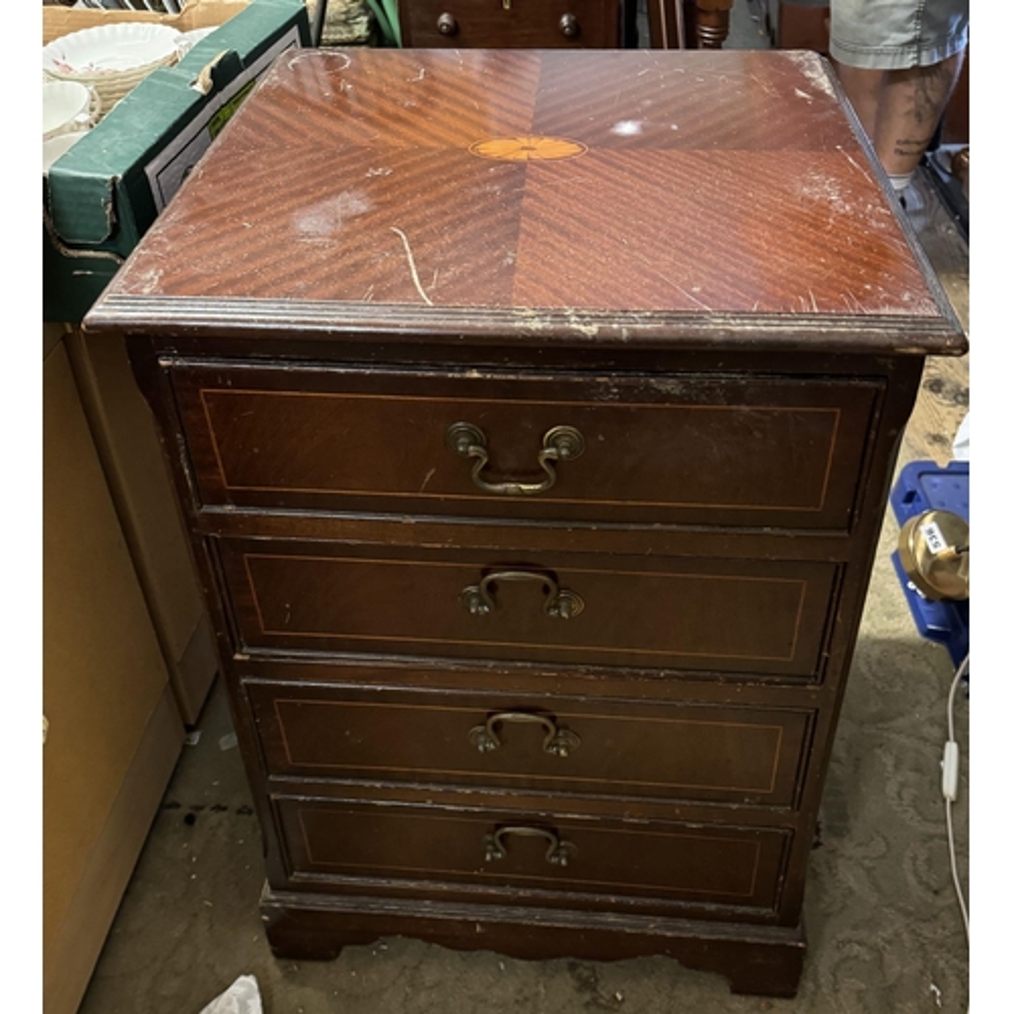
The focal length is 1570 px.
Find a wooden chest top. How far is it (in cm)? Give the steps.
Position in the image: (540, 207)
Endpoints: (175, 201), (893, 213)
Size in pixels = sqrt((893 - 175)^2 + (213 - 201)^2) = 718 px
Actual size ≈ 45.7 cm
Depth = focal length * actual size / size in pixels = 1570 * 45.7 / 718 = 99.9 cm
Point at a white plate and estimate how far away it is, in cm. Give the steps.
Position in the image: (110, 49)
Endpoints: (43, 59), (177, 39)
Size in pixels = sqrt((177 - 43)^2 + (59 - 39)^2) = 135 px
Actual size ≈ 11.6 cm
Depth = focal length * actual size / size in pixels = 1570 * 11.6 / 135 = 134.9 cm
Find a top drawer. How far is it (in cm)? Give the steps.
Position in the image: (526, 445)
Endpoints: (185, 432), (860, 457)
Size in pixels = sqrt((860 - 185)^2 + (457 - 432)^2) = 675 px
Actual size ≈ 41.3 cm
Depth = focal length * actual size / size in pixels = 1570 * 41.3 / 675 = 96.1 cm
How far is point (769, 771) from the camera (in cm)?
109.1
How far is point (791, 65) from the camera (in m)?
1.157
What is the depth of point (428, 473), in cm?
97.5
